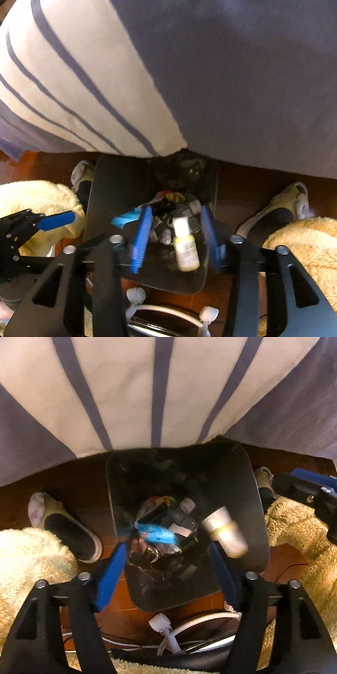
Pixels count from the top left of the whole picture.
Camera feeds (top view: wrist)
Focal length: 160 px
Checking: how far is pixel column 274, row 155 from my camera right now?
0.138 metres
Which has the larger depth value, pixel column 309, row 198 or pixel column 81, row 97?
pixel column 309, row 198
Could you estimate how far pixel column 167, row 153 is from the camera?
0.210 metres
Depth to pixel column 139, row 91, please.
0.095 metres
How far from the camera would you say pixel column 63, row 65 is?
0.071 metres
What is the distance between the camera and pixel column 152, row 83?
0.087 metres
